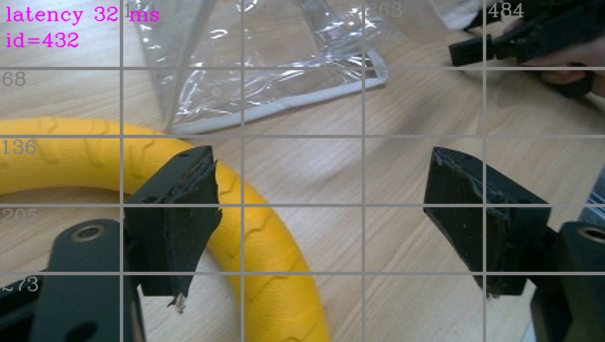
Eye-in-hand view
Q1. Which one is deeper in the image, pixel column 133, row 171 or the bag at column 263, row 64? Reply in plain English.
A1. Between the bag at column 263, row 64 and pixel column 133, row 171, the greater distance from the camera belongs to the bag at column 263, row 64.

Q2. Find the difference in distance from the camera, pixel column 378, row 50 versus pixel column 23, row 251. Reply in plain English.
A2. From the viewpoint, pixel column 378, row 50 is farther than pixel column 23, row 251 by approximately 16.0 cm.

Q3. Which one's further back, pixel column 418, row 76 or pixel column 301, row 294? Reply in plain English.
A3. Of pixel column 418, row 76 and pixel column 301, row 294, the one sitting further away is pixel column 418, row 76.

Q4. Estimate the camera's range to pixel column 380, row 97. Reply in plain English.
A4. Pixel column 380, row 97 is at a depth of 29.1 cm.

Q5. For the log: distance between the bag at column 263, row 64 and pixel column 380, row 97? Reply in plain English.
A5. distance from the bag at column 263, row 64 to pixel column 380, row 97 is roughly 11.3 cm

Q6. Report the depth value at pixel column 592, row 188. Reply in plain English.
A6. Pixel column 592, row 188 has a depth from the camera of 28.0 cm.

